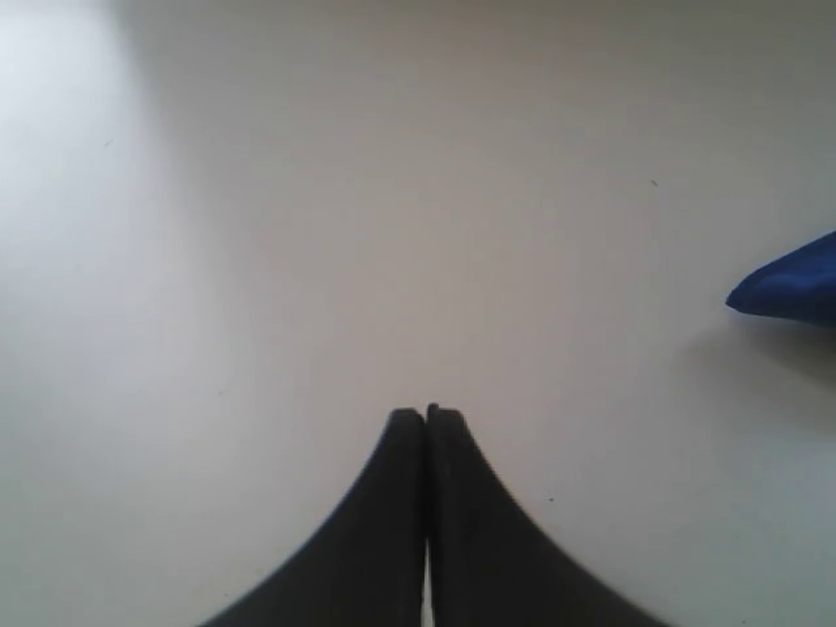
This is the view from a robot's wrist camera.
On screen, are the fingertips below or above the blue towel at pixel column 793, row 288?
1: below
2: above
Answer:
1
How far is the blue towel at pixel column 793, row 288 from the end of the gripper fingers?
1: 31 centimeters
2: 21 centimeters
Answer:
2
